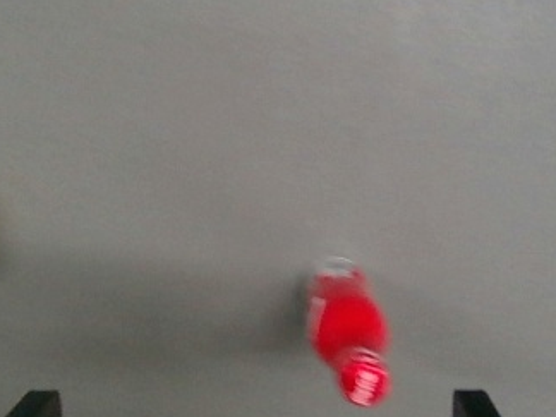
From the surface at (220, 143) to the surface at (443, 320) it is 9 inches.
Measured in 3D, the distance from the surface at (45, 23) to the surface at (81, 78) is 2 inches.
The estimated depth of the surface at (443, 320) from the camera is 22 inches.
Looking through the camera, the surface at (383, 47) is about 20 inches away.
